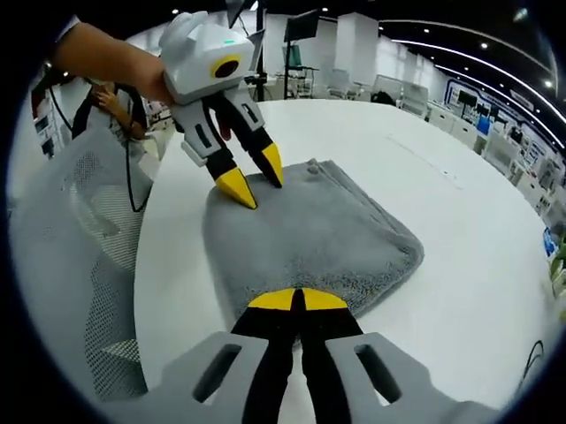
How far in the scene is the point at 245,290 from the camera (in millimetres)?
130

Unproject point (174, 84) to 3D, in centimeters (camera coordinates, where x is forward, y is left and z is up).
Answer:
(10.9, 10.0, 10.5)

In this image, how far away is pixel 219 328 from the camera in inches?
4.83

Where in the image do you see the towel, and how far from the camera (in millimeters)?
(309,234), 166 millimeters

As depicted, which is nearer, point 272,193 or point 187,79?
point 187,79

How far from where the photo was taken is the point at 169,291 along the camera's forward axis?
14.0cm

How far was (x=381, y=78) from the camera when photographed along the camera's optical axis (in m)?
2.17

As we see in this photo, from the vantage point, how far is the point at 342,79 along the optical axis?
9.351 feet

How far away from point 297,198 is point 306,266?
8.3 centimetres

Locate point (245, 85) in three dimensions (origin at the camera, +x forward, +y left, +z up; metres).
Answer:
(0.182, 0.056, 0.145)

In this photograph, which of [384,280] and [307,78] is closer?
[384,280]

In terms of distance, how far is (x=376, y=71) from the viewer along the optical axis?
3.51 meters

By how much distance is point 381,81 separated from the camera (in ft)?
7.19

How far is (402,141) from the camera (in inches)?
17.37

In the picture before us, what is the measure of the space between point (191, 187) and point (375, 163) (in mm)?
325

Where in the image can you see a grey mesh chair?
[88,265]

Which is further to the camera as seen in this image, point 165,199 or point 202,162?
point 165,199

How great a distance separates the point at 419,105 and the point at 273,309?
3.10 metres

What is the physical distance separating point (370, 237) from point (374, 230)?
10mm
